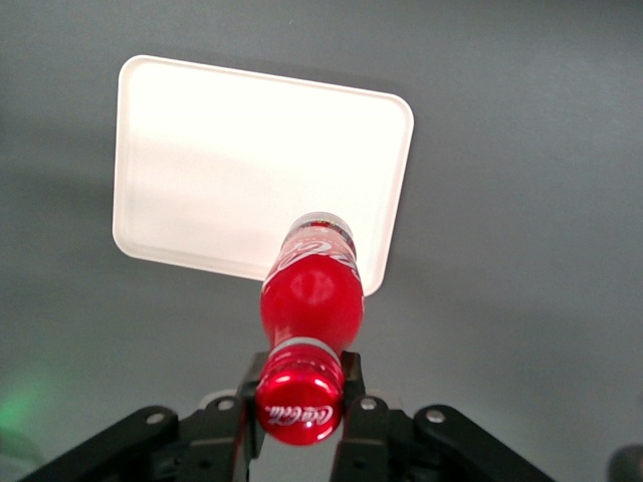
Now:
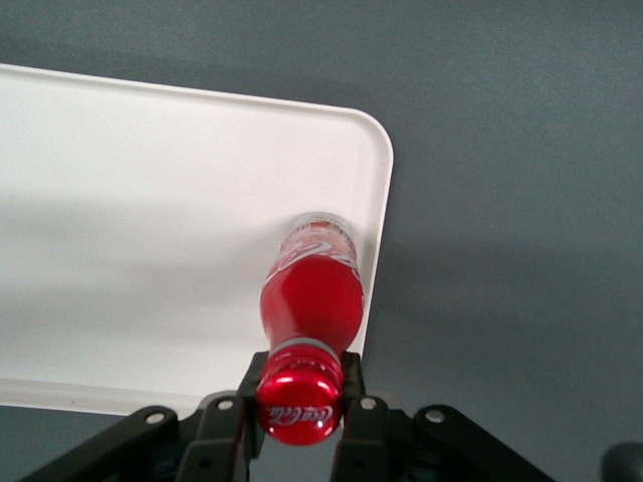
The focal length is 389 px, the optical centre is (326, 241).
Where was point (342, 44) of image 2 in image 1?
[386, 59]
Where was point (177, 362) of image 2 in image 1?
[274, 246]
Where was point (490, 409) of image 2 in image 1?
[471, 295]
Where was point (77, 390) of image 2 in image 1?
[213, 261]
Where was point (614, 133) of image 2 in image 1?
[549, 115]
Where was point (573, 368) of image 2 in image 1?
[527, 270]
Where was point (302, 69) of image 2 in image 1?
[363, 72]
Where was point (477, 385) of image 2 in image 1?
[462, 277]
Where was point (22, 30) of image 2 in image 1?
[215, 48]
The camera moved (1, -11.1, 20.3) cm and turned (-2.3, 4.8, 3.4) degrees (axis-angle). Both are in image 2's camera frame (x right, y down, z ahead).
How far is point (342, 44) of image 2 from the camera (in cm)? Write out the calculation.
Same point in image 1: (386, 59)
Lens distortion: small
With the camera's turn undone = (386, 59) rotated by (2.3, -4.8, -3.4) degrees = (342, 39)
Parallax in y = 39 − 44 = -5 px, too small to triangulate
Depth ≈ 26.9 cm
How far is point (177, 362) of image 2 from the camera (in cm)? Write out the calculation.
Same point in image 1: (274, 246)
Lens distortion: small
With the camera's turn undone = (274, 246) rotated by (2.3, -4.8, -3.4) degrees = (240, 234)
Parallax in y = 234 − 362 = -128 px
Pixels from centre = 234 − 241 = -7 px
Depth = (focal length × move down − pixels from centre × move ahead) ÷ parallax = (389 × (-11.1) − (-7) × 20.3) ÷ (-128) = (-4317.9 − (-142.1)) ÷ (-128) = -4175.8 ÷ (-128) = 32.6 cm
